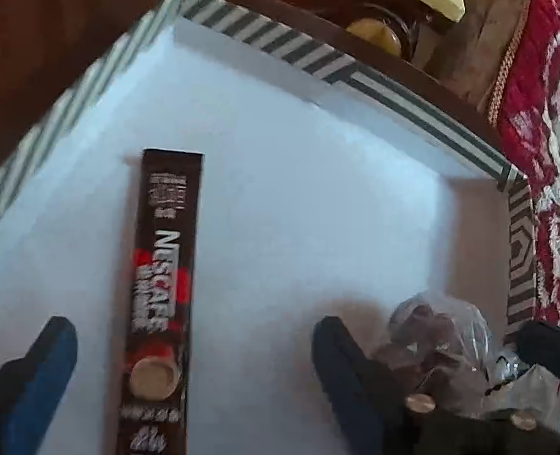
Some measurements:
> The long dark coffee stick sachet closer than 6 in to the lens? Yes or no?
Yes.
